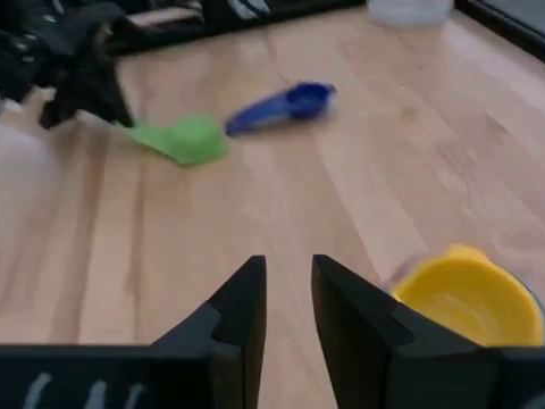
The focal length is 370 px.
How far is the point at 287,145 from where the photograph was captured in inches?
15.67

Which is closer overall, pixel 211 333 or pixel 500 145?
pixel 211 333

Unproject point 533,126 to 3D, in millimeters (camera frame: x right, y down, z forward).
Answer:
(261, -78, 382)

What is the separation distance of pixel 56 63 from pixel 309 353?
14.31 inches

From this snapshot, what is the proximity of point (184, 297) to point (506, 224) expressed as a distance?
0.264 meters

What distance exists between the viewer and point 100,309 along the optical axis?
0.924 ft

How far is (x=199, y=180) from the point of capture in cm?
37.4

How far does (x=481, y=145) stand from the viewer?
0.370m

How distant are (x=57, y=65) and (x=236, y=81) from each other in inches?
8.81

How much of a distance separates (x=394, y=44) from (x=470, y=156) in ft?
0.795

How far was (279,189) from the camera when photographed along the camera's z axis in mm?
355

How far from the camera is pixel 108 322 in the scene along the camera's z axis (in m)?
0.273

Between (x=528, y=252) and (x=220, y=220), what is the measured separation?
0.804 feet

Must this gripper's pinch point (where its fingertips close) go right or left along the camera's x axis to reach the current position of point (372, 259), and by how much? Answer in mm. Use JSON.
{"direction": "right", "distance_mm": 74}

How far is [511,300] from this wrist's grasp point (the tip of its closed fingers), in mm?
153

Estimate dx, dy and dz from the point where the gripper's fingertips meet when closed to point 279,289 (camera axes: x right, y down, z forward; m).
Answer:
(0.001, 0.046, 0.172)

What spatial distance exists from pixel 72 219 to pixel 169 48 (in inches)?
14.64

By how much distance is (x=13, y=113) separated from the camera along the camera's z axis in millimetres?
514

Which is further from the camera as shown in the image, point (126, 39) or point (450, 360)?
point (126, 39)

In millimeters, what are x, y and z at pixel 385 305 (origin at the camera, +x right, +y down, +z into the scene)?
(22, 20, 73)

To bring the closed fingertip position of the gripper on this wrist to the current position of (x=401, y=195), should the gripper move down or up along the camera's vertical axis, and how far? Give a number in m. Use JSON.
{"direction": "up", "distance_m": 0.026}

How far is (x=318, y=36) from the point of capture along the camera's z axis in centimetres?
56.9

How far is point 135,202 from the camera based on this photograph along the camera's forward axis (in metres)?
0.360

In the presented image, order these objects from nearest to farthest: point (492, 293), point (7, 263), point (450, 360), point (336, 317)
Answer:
point (450, 360)
point (336, 317)
point (492, 293)
point (7, 263)

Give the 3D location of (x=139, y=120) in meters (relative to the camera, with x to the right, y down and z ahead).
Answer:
(-0.172, -0.107, 0.462)

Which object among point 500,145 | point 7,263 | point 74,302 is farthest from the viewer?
point 500,145

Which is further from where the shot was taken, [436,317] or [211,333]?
[436,317]
